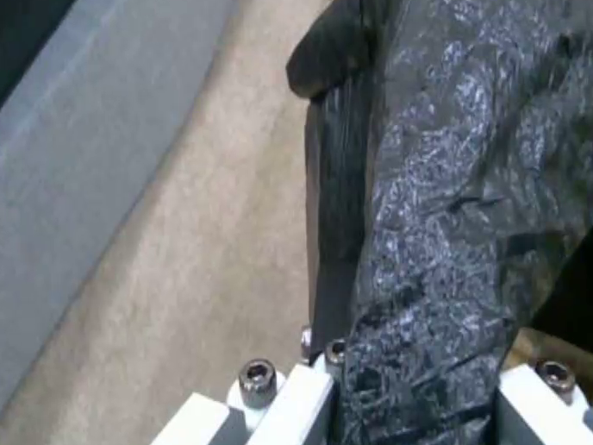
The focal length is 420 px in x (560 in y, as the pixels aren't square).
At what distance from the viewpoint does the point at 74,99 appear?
1.426ft

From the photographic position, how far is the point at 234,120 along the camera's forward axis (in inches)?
24.35

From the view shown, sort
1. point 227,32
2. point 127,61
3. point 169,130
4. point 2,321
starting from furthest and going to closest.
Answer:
point 227,32 > point 169,130 > point 127,61 > point 2,321

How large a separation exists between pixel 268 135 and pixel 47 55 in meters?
0.266

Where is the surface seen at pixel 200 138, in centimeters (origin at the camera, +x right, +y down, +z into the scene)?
(-13.2, -8.7, 61.0)

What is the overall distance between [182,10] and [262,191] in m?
0.197

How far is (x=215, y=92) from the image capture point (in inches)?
25.35

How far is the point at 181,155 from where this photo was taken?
0.598 m

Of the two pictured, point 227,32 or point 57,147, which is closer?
point 57,147

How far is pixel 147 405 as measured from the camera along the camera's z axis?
461 mm

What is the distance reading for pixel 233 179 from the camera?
0.575m

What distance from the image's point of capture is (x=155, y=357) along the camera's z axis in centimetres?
48.3

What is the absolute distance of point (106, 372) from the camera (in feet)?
1.583

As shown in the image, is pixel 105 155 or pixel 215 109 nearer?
pixel 105 155

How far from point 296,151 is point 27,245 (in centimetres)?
31.6

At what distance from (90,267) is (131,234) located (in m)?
0.055

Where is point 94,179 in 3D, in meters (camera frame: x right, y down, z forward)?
(-0.218, -0.034, 0.485)
